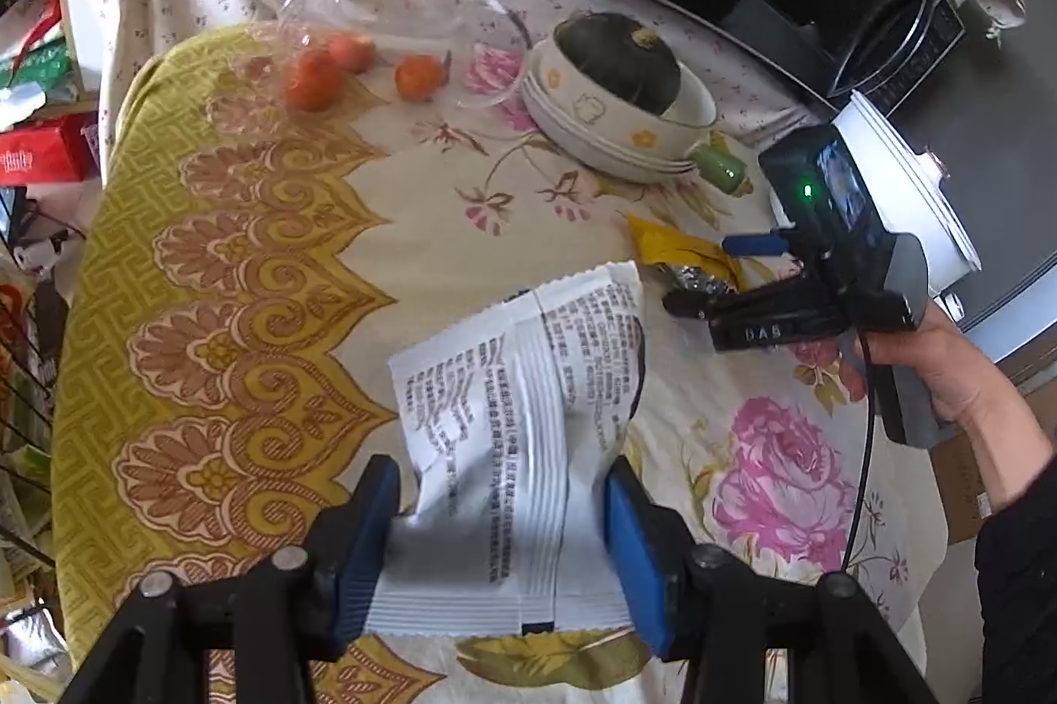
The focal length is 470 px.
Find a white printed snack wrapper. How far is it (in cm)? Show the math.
Pixel: (519, 401)
Endpoints: (407, 443), (618, 453)
Size in pixels = sqrt((618 - 407)^2 + (453 - 443)^2) = 211 px
True size ≈ 5.1 cm
Distance = focal length * true size / size in pixels = 470 * 5.1 / 211 = 11.4 cm
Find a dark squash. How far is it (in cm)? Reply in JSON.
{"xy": [625, 57], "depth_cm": 27.6}
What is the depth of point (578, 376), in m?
0.110
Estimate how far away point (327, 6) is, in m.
0.209
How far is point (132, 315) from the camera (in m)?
0.178
